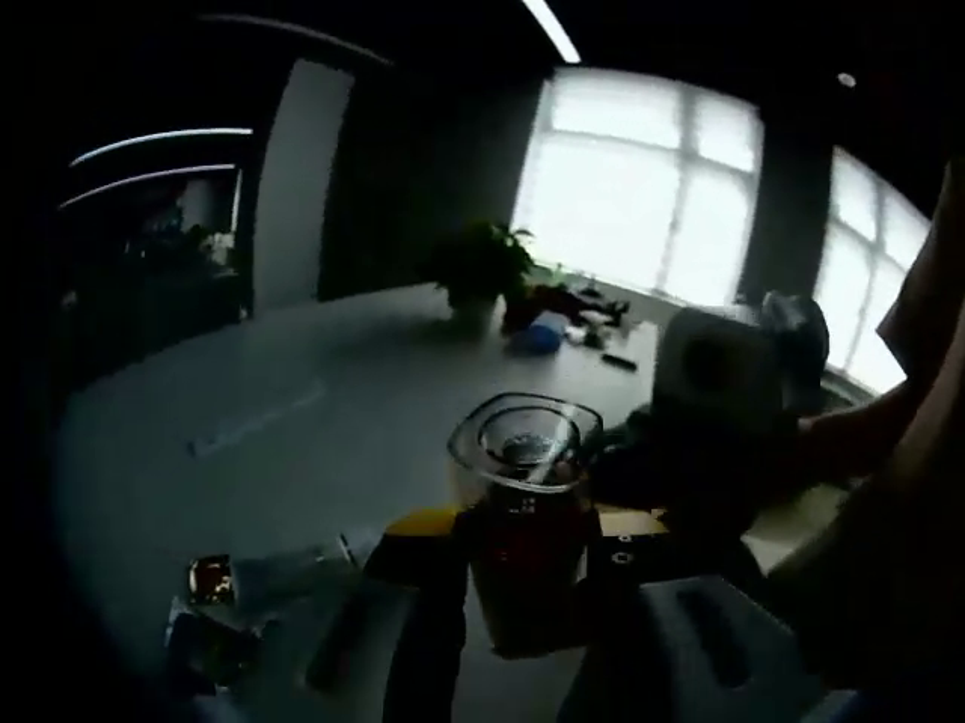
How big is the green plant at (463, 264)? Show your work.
True size ≈ 32.9 cm
Edges: (425, 272), (528, 253)
Apparent size = sqrt((528 - 425)^2 + (272 - 253)^2) = 105 px
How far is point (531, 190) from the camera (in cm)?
214.4
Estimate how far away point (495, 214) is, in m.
2.289
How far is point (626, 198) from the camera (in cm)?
189.7
